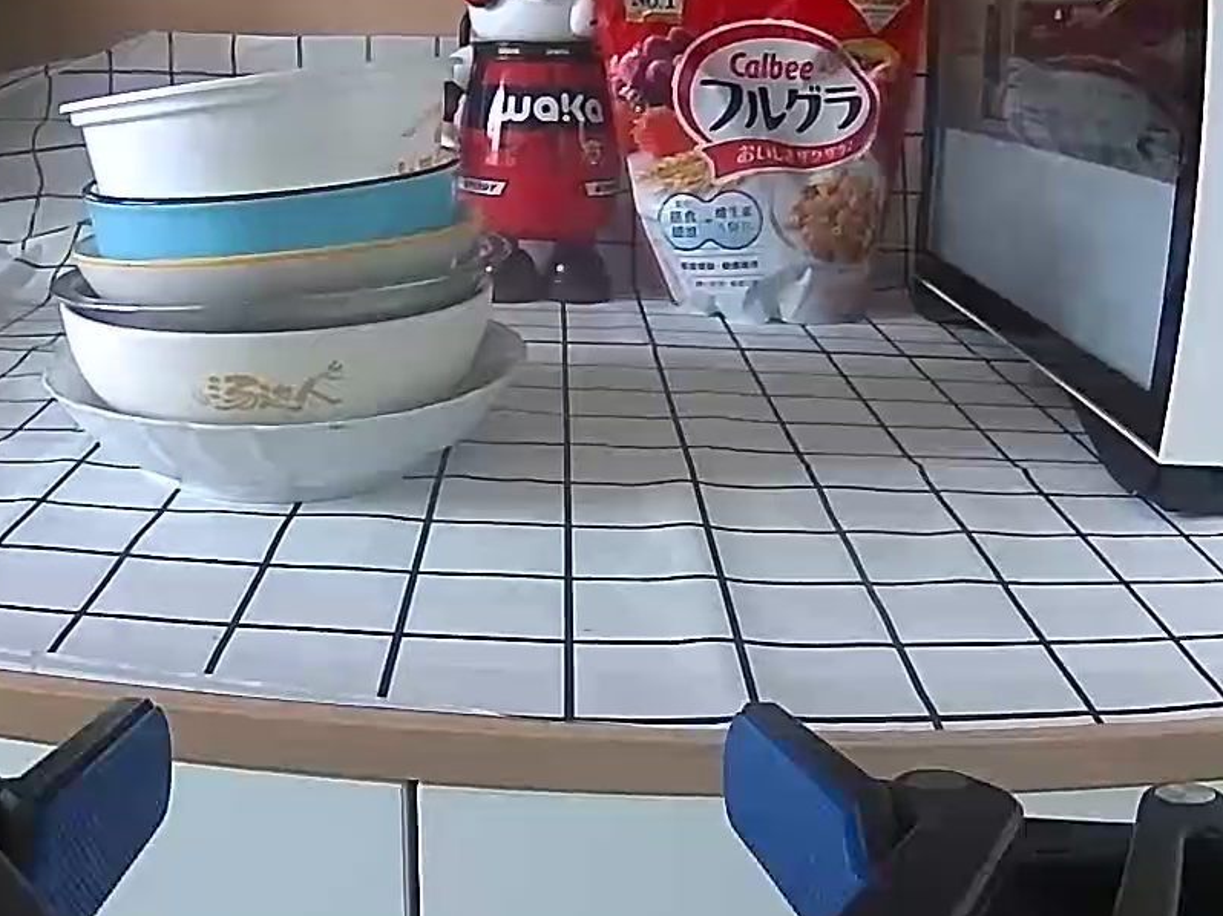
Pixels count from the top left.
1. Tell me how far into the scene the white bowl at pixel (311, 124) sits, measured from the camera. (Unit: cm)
36.4 cm
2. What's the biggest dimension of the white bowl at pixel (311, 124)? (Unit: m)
0.126 m
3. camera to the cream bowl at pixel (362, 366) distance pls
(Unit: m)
0.378 m
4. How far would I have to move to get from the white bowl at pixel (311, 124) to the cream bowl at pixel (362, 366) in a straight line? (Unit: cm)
8.2 cm
